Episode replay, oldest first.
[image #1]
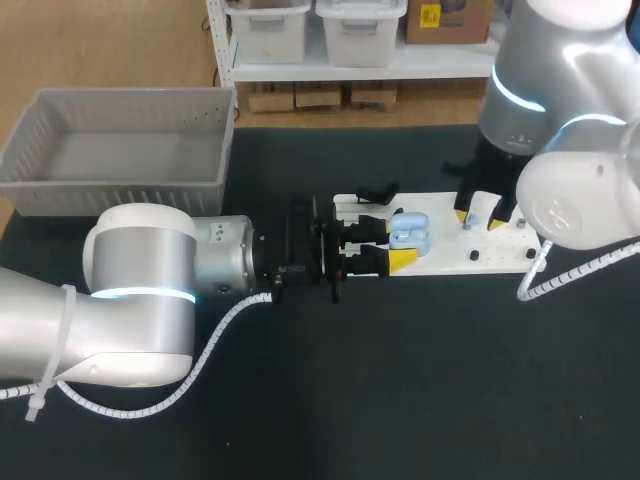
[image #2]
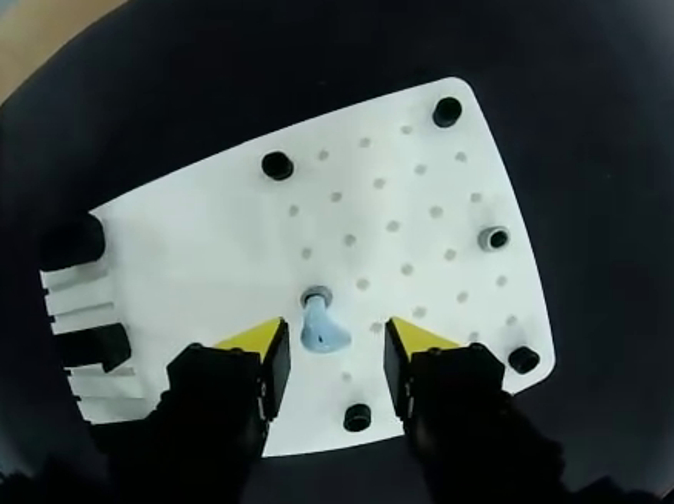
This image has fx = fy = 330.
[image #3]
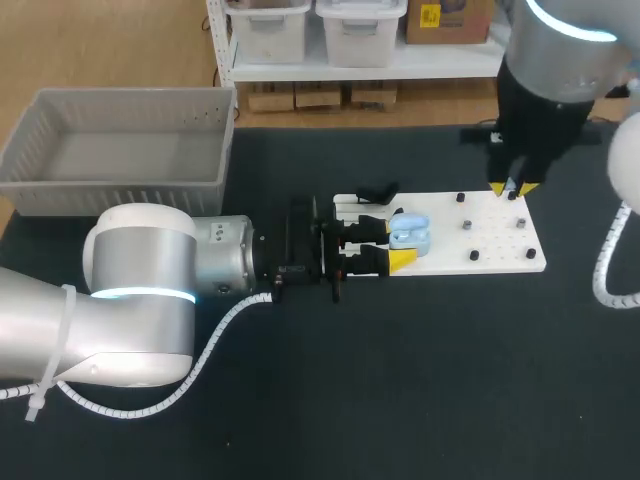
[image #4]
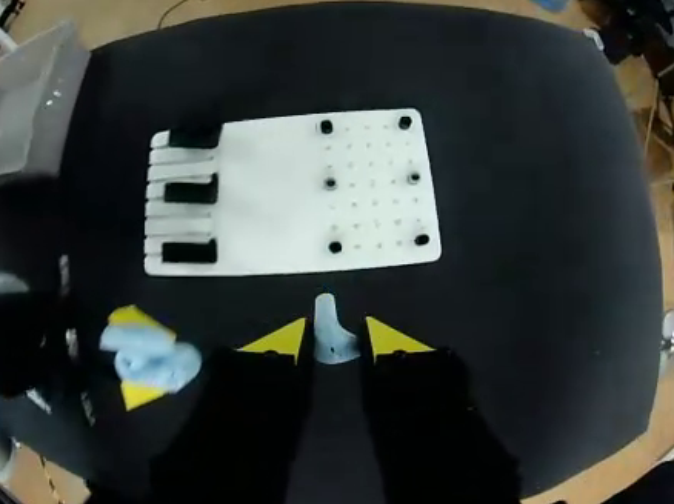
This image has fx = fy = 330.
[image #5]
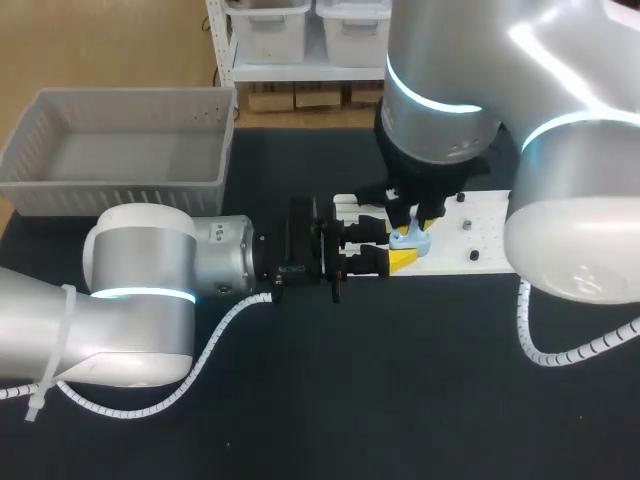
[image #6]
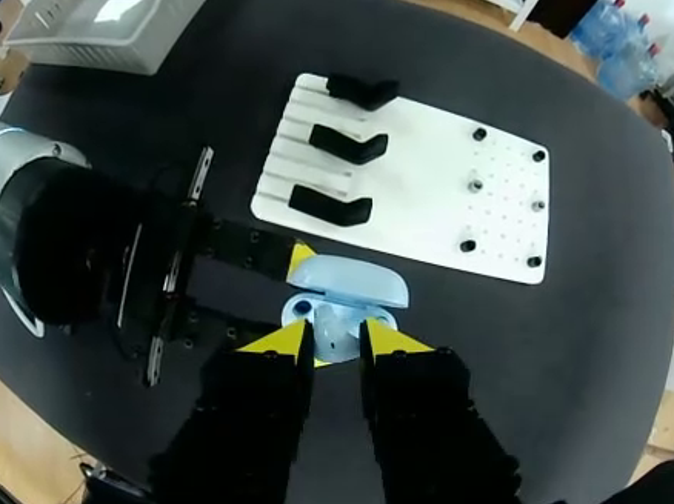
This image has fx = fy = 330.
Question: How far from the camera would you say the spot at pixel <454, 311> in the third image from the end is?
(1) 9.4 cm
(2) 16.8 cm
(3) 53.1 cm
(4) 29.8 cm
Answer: (4)

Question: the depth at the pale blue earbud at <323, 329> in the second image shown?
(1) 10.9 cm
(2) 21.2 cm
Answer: (1)

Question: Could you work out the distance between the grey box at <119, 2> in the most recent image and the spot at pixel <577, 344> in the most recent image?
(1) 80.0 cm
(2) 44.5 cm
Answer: (1)

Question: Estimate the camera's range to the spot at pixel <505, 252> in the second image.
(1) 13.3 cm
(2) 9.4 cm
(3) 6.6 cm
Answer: (1)

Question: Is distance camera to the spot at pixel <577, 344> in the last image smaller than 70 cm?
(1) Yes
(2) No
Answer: (1)

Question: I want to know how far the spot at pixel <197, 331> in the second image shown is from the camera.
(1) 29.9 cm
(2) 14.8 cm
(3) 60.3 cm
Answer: (2)

